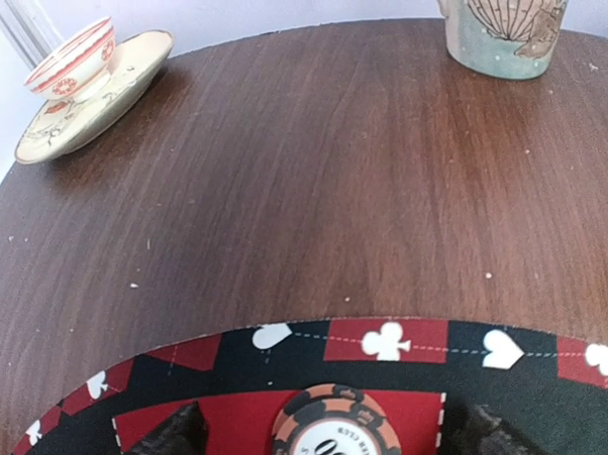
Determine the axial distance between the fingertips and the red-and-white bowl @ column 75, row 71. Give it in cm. About 20.5 cm.
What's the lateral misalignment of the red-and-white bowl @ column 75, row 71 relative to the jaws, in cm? Left 24.1 cm.
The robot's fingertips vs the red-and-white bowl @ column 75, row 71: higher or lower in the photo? Lower.
